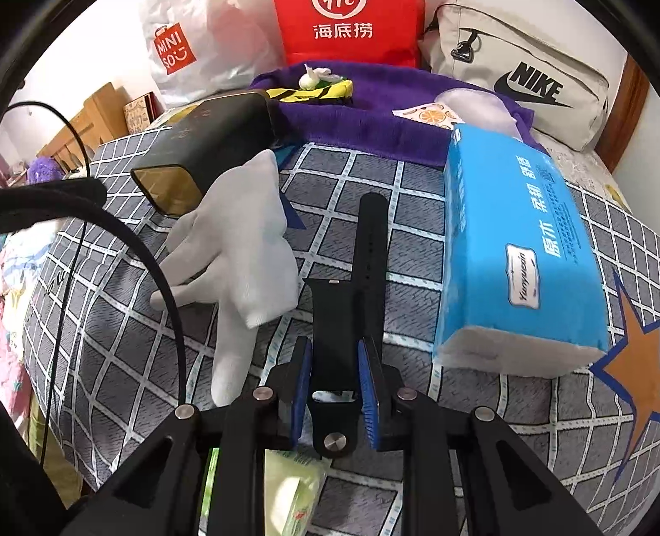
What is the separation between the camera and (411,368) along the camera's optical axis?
119 mm

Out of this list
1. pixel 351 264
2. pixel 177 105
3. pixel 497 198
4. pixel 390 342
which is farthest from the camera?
pixel 177 105

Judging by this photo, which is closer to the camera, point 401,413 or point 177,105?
point 401,413

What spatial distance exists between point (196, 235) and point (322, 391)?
105 millimetres

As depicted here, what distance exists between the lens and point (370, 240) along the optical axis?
166mm

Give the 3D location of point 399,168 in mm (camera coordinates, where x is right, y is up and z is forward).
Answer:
(59, 85, 202)

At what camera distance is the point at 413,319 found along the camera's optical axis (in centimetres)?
13.5

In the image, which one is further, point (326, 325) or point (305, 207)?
point (305, 207)

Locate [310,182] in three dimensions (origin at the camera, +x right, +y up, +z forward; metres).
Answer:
(-0.016, 0.068, 0.198)

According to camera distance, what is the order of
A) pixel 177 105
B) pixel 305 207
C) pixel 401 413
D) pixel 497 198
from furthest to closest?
pixel 177 105 → pixel 305 207 → pixel 497 198 → pixel 401 413

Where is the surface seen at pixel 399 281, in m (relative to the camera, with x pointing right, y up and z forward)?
(0.041, -0.008, 0.149)

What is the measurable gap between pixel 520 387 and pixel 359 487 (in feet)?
0.337

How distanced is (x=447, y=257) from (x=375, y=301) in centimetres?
5.0

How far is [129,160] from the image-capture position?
10.89 inches

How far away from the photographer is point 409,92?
0.288 metres

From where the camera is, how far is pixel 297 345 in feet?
0.361

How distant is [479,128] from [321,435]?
0.215m

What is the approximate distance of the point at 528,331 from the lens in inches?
2.76

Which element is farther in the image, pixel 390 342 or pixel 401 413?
pixel 390 342

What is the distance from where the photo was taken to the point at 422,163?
0.199 m

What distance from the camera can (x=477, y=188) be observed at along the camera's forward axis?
109 millimetres

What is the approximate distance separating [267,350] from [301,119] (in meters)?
0.197

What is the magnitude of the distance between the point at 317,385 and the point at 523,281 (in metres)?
0.100
